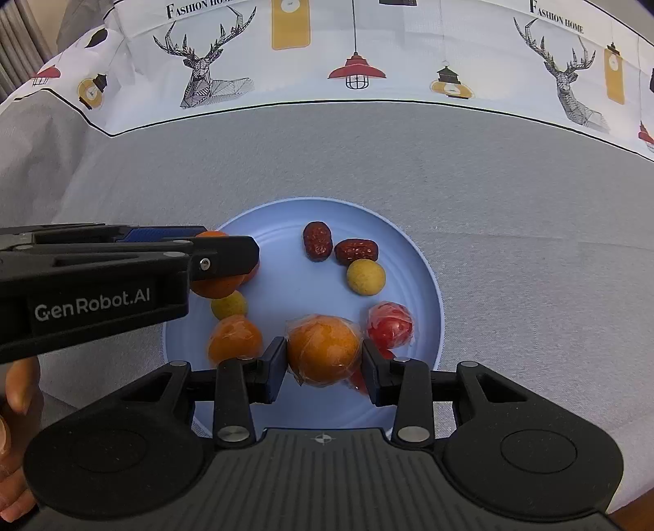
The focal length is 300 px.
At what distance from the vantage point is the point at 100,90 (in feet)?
1.151

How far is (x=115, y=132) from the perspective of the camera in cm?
39.0

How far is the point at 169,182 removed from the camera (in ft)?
1.037

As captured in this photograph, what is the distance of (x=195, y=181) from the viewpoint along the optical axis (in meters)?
0.311

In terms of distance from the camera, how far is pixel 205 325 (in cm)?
22.3

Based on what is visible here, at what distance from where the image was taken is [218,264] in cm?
11.9

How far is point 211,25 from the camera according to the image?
0.362m

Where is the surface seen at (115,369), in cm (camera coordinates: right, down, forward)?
(-18.4, 8.5, 21.5)

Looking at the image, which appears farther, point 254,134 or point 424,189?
point 254,134

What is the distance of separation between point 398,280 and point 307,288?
69mm

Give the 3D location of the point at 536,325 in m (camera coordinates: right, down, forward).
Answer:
(0.172, 0.042, 0.202)

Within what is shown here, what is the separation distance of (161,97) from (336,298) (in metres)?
0.470

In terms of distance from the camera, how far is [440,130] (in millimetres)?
315

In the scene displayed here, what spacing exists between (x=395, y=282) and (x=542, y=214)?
18.5 cm

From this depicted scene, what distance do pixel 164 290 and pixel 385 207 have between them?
0.226 m

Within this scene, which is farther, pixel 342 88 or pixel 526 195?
pixel 342 88

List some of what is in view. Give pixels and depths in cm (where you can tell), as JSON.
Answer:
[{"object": "grey-clothed desk", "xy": [510, 213], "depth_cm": 25.5}, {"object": "wrapped red fruit", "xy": [390, 324], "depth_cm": 18.4}, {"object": "film-wrapped orange", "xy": [322, 351]}, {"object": "blue plate", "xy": [422, 262], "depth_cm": 21.1}]

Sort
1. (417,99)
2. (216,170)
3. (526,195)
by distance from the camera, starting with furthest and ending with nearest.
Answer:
1. (417,99)
2. (216,170)
3. (526,195)
